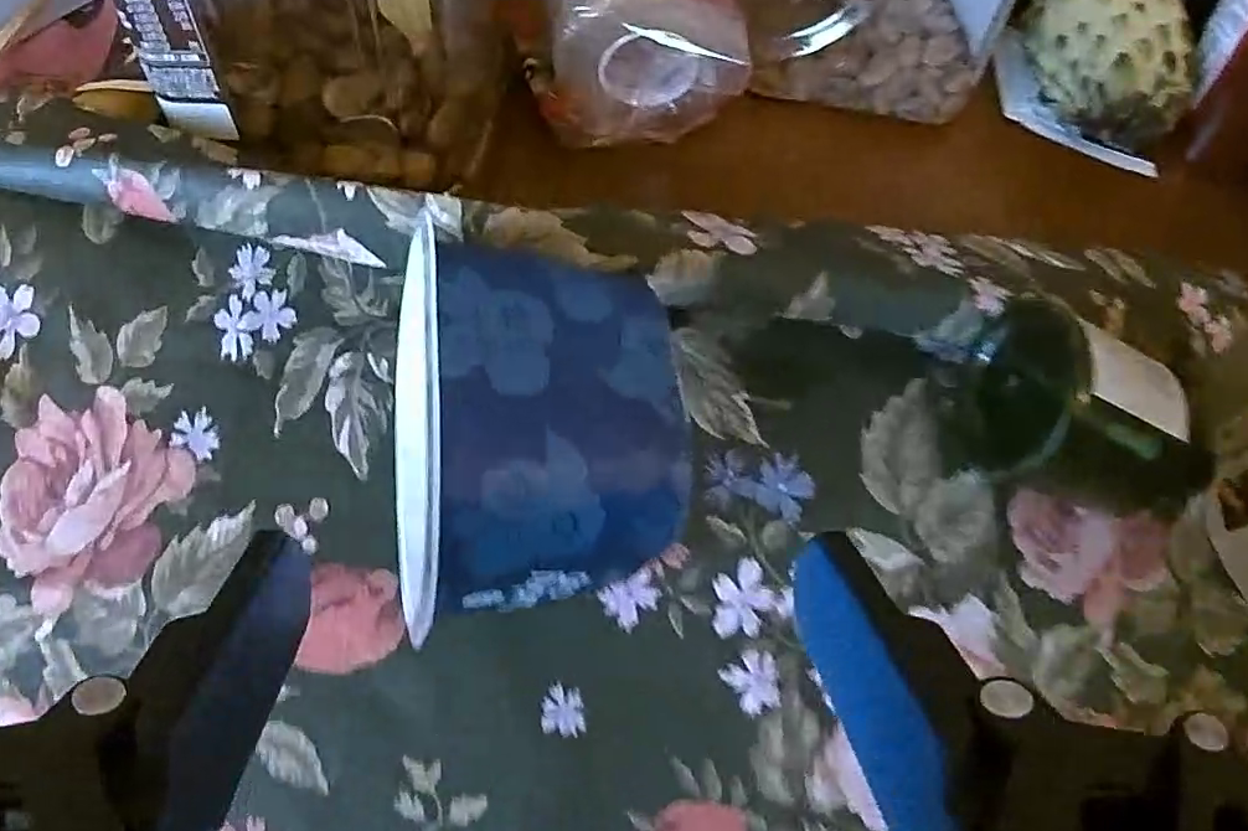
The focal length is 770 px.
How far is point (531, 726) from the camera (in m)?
0.135
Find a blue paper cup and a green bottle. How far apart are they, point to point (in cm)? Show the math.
Blue paper cup: pixel (548, 438), depth ≈ 10.2 cm
Green bottle: pixel (1045, 398), depth ≈ 13.9 cm
Difference across the image ≈ 10.7 cm
Depth difference = 13.9 - 10.2 = 3.7 cm
Distance = √(difference across the image² + depth difference²) = √(10.7² + 3.7²) = 11.3 cm
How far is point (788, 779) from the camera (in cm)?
12.7
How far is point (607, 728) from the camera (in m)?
0.134
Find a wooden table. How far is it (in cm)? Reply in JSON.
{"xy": [798, 164], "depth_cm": 20.7}
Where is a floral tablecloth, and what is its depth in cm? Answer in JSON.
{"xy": [51, 414], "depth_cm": 16.4}
